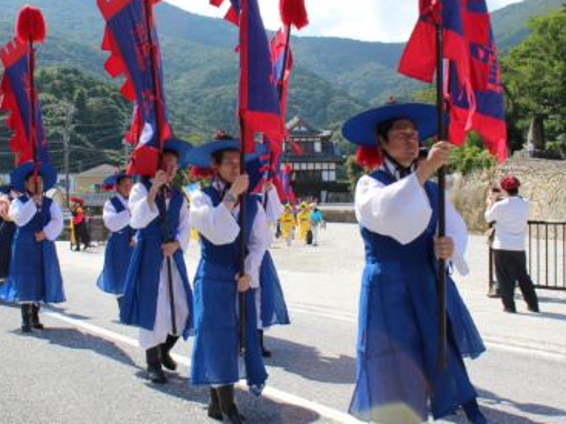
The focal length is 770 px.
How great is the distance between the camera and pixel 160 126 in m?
6.05

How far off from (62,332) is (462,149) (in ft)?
93.2

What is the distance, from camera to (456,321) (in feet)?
13.2

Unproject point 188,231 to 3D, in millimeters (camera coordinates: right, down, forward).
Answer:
(-820, 165, 6610)

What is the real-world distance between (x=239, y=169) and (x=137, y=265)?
174cm

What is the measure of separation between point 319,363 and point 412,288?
3317 millimetres

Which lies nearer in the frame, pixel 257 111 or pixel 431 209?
pixel 431 209

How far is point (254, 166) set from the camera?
592 centimetres

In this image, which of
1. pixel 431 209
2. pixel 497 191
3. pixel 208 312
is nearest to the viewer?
pixel 431 209

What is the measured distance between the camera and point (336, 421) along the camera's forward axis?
16.4ft

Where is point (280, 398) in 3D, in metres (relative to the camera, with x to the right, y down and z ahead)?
(-0.02, 1.33, 5.58)

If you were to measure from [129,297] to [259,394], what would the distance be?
1.69 meters

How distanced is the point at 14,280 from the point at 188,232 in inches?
107

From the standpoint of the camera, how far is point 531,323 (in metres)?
9.04

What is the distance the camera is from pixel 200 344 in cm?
474

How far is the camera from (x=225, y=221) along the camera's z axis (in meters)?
4.73

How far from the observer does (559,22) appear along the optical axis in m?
39.5

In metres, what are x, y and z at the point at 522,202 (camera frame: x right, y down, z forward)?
(3.10, -0.14, 10.19)

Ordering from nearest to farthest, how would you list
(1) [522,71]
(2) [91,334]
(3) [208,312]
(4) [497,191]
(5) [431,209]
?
(5) [431,209], (3) [208,312], (2) [91,334], (4) [497,191], (1) [522,71]

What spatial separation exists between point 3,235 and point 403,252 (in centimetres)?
827

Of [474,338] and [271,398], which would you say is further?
[271,398]

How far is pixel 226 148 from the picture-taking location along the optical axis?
5.03 meters
